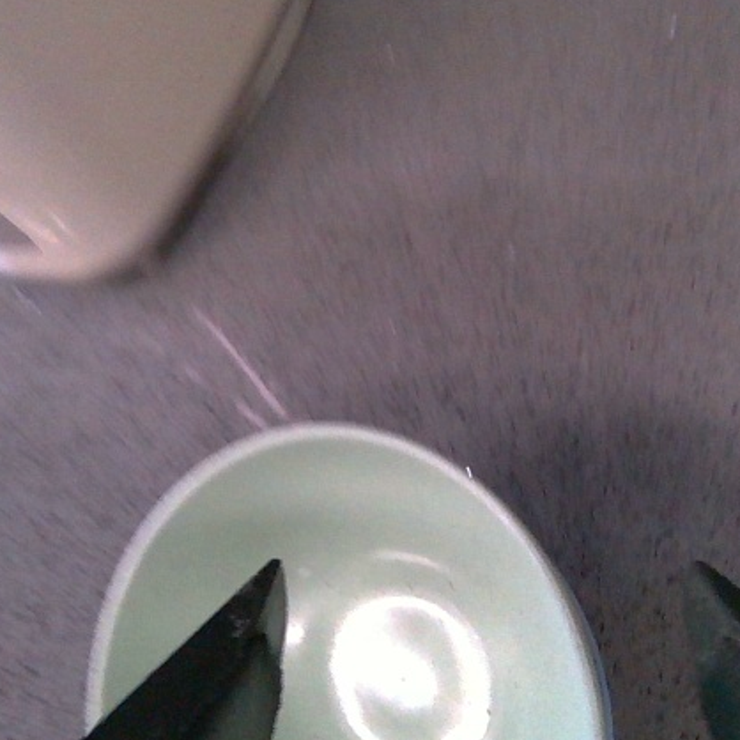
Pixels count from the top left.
Prompt: How far are you from the green bowl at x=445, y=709? Measure from the fingertips.
Response: ~12.2 cm.

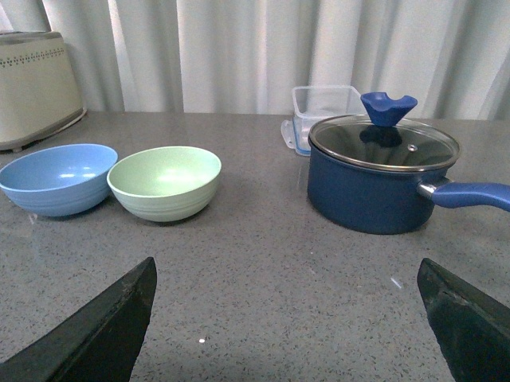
Prompt: How far are you from the green bowl at x=162, y=183? Measure from the fingertips.
Response: ~36.6 cm.

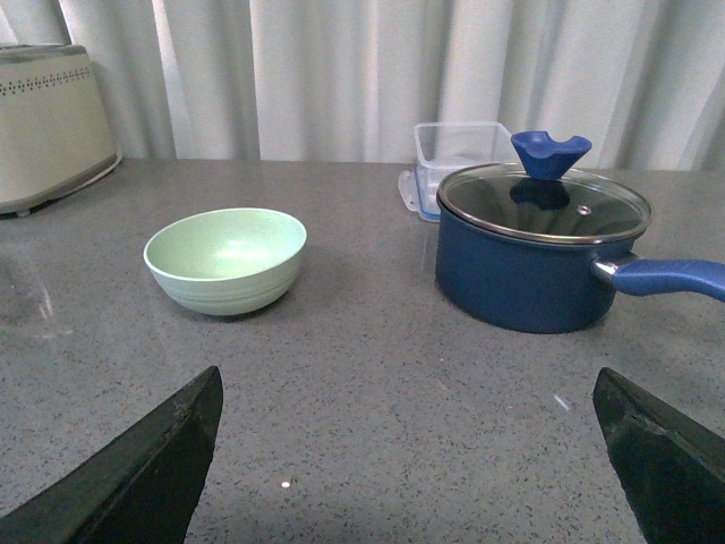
Prompt: How far are you from the green bowl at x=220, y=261? Measure from the fingertips.
Response: ~36.7 cm.

